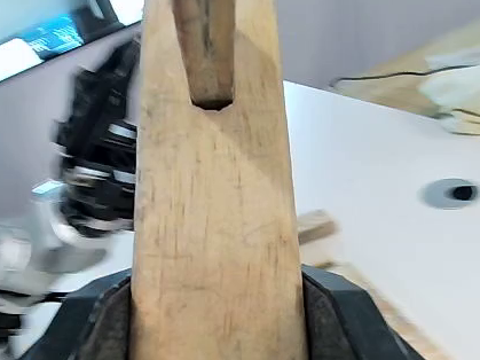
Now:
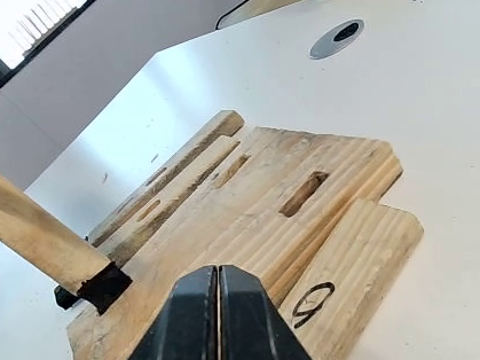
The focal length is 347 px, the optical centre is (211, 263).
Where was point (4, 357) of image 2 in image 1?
hidden
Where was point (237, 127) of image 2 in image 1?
[329, 234]
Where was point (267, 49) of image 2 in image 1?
[379, 156]
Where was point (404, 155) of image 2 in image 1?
out of view
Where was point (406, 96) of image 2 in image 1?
out of view
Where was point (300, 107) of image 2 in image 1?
[394, 250]
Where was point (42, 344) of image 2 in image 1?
hidden
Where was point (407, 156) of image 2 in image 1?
out of view
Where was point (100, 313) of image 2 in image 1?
out of view
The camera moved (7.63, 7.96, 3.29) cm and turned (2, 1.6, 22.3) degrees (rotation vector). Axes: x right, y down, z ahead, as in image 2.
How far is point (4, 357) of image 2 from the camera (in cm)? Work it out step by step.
Match in image 1: hidden, so can't triangulate
Estimated depth: about 39.5 cm
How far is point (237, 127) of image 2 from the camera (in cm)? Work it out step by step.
Match in image 1: (329, 234)
Lens distortion: small
Without the rotation = (329, 234) rotated by (-2, -1.6, -22.3) degrees = (301, 206)
Disparity in y = 206 - 127 = 79 px
Pixels from centre = 206 - 263 = -57 px
Depth = (focal length * move down - pixels from centre * move ahead) / disparity = (347 * 7.96 - (-57) * 3.29) / 79 = (2762.12 - (-187.53)) / 79 = 2949.65 / 79 = 37.3 cm
